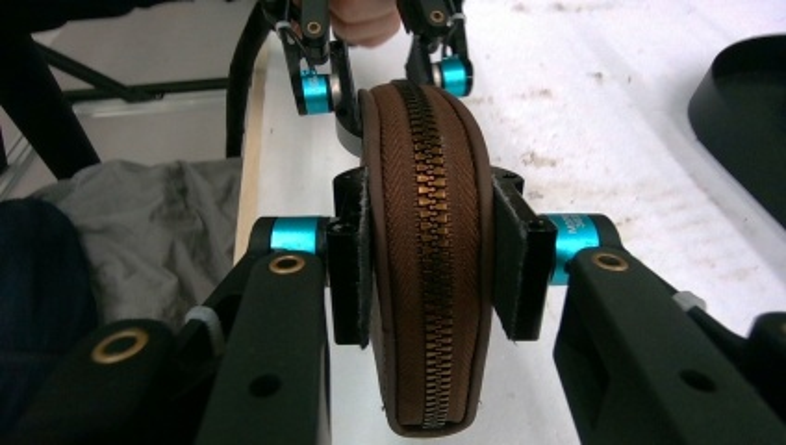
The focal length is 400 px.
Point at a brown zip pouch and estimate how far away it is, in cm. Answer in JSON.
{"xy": [423, 145], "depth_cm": 9.3}
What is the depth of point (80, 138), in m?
0.480
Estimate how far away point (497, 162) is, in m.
0.254
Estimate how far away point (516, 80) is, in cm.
31.1
